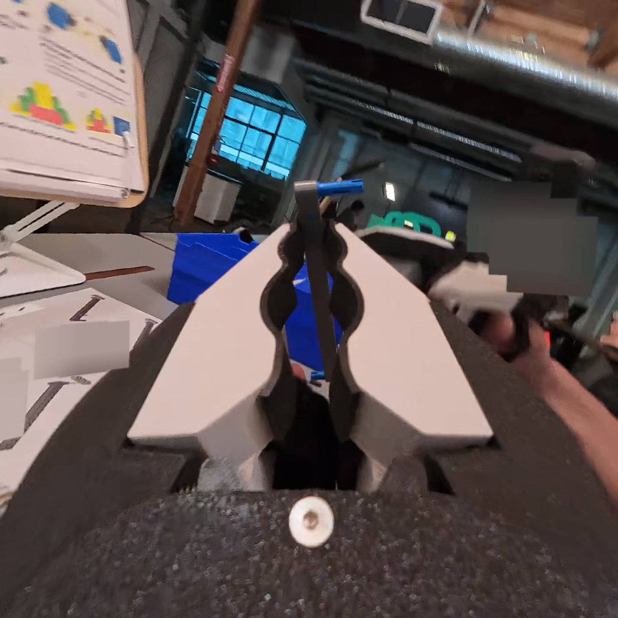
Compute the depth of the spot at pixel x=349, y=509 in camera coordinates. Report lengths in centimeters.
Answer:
5.4 cm.
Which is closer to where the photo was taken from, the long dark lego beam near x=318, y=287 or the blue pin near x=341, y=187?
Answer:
The blue pin.
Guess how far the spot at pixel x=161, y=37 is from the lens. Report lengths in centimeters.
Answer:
457.3 cm.
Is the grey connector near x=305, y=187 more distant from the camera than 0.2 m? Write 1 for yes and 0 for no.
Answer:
0
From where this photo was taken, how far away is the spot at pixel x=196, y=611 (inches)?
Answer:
1.8 in.
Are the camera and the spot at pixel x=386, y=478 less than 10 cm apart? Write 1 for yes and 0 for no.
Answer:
1
